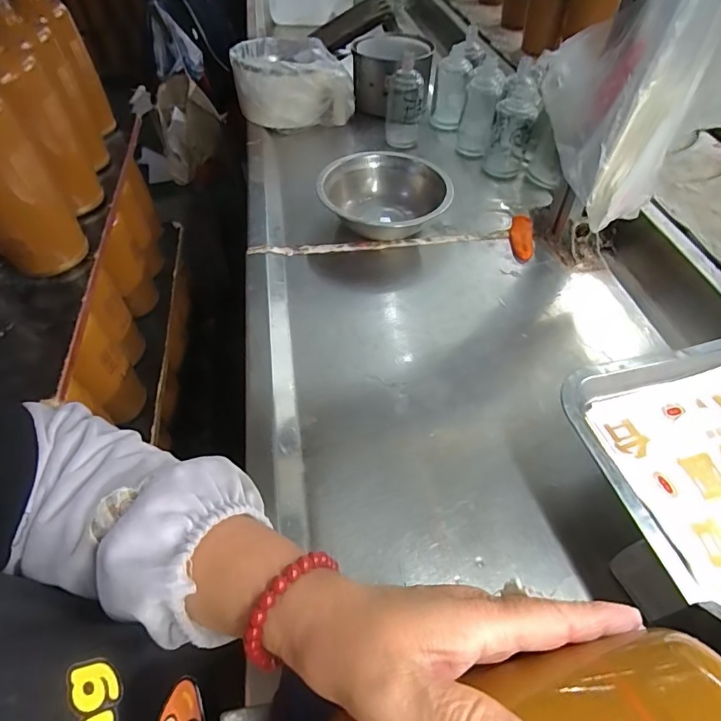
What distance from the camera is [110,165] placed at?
2.085ft

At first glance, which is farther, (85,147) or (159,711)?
(85,147)

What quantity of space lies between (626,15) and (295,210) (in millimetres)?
387

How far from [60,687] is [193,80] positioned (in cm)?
122.1

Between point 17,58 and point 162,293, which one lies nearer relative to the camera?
point 17,58

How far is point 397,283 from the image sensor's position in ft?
1.844

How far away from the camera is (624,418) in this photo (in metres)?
0.336

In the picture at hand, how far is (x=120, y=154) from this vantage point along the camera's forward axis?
654 mm

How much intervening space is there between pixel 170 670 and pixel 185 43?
3.923 feet

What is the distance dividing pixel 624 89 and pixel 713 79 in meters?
0.133

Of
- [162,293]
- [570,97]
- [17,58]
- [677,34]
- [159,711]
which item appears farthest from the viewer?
[162,293]

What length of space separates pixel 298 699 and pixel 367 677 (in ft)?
0.336

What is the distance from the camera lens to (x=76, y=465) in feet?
0.859

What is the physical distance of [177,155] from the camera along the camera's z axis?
1170 mm

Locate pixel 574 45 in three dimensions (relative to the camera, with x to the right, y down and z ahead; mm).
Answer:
(193, -285, 415)

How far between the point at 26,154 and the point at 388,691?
0.508 m

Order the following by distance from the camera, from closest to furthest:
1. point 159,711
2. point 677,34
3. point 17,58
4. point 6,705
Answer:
point 6,705 < point 159,711 < point 677,34 < point 17,58

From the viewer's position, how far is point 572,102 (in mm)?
420

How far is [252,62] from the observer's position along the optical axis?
68.4 cm

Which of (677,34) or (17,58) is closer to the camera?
(677,34)

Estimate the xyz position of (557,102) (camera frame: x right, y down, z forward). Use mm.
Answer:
(185, -242, 431)

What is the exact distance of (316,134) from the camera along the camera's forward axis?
2.530ft

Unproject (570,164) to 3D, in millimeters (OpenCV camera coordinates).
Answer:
(187, -174, 408)
